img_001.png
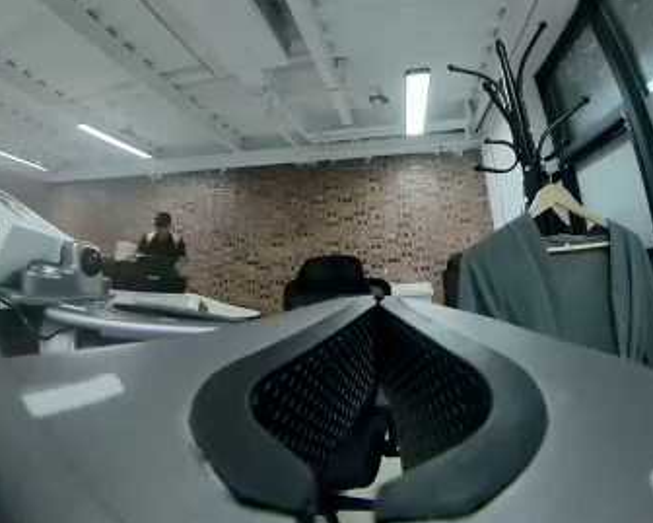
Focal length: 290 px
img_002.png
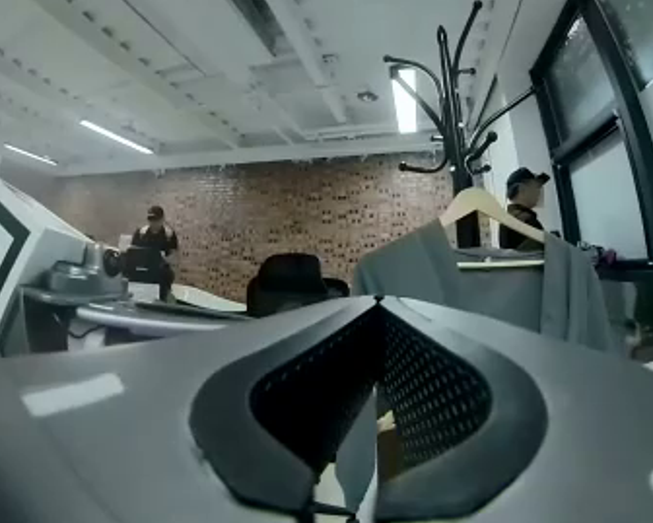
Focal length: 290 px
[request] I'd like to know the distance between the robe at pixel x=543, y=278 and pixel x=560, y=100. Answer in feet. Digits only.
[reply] 6.8
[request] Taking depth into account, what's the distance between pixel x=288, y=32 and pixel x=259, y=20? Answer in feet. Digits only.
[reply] 0.7
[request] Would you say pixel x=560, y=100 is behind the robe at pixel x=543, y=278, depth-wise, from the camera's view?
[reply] Yes
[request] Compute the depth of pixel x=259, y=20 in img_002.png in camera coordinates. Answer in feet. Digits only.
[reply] 5.3
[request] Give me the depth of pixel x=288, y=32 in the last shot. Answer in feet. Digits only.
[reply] 5.5
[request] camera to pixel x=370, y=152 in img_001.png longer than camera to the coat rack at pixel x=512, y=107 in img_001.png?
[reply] Yes
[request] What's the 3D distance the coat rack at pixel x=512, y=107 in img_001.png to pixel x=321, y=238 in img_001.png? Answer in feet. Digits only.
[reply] 10.6
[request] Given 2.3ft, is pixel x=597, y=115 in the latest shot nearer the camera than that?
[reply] No
